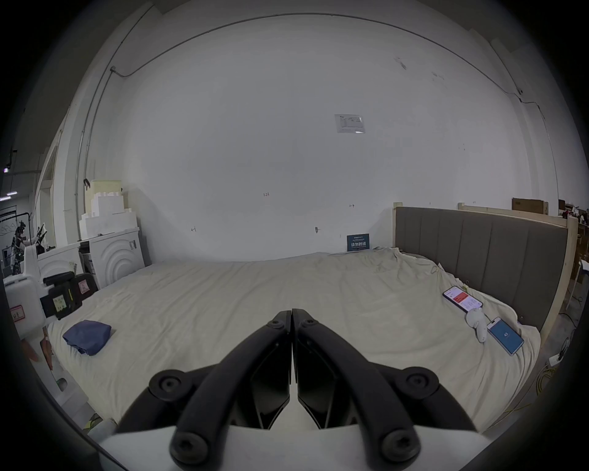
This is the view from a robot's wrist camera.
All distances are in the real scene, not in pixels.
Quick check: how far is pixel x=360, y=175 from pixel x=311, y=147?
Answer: It comes to 41.0 centimeters.
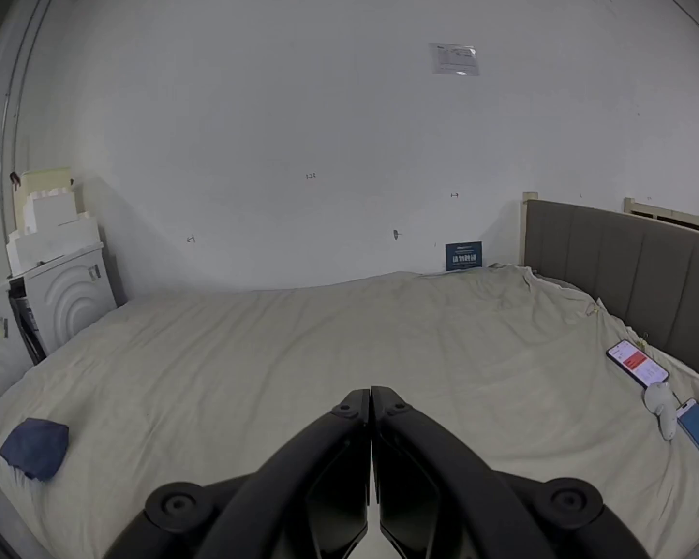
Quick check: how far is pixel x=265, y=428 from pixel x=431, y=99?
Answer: It comes to 125.4 centimeters.
